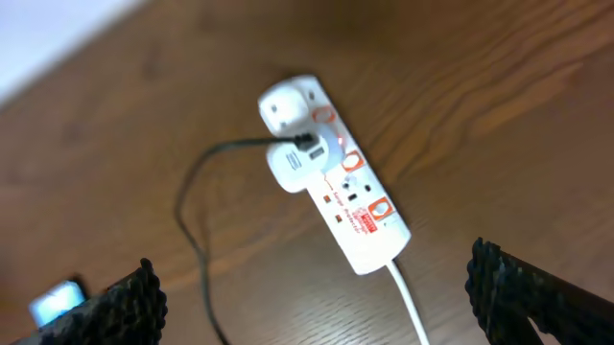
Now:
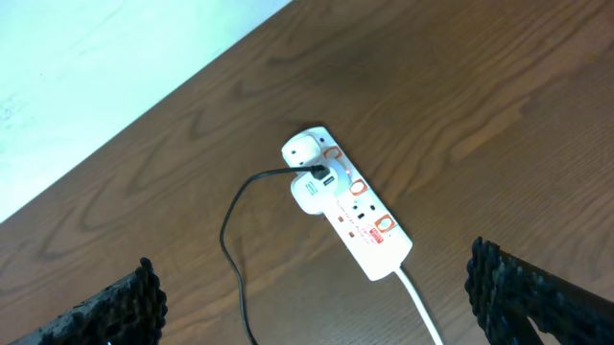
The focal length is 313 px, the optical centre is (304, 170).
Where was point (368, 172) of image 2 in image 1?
[366, 141]
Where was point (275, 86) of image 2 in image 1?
[257, 17]
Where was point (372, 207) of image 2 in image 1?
[367, 187]
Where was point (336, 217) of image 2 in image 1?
[321, 195]
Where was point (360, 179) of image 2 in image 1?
[355, 151]
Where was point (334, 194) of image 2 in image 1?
[322, 169]
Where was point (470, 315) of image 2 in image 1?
on the gripper
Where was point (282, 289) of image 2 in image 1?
[251, 272]
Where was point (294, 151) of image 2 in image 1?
[274, 108]
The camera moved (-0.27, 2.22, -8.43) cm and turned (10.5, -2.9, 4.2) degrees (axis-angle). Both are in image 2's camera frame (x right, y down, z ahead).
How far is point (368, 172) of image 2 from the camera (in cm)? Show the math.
Same point in image 1: (366, 141)
Lens distortion: small
Corrected for the turn = (366, 141) rotated by (-10.5, 2.9, -4.2) degrees = (382, 193)
Disparity in y = 193 - 172 = 21 px
Pixels from centre = 193 - 170 = 23 px
Depth = (focal length * move down - pixels from centre * move ahead) / disparity = (313 * 2.22 - 23 * (-8.43)) / 21 = (694.86 - (-193.89)) / 21 = 888.75 / 21 = 42.3 cm
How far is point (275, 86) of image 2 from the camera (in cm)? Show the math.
Same point in image 1: (257, 17)
Lens distortion: small
Corrected for the turn = (257, 17) rotated by (-10.5, 2.9, -4.2) degrees = (267, 87)
Disparity in x = 267 - 275 = -8 px, too small to triangulate
Depth by eye ~ 47.7 cm
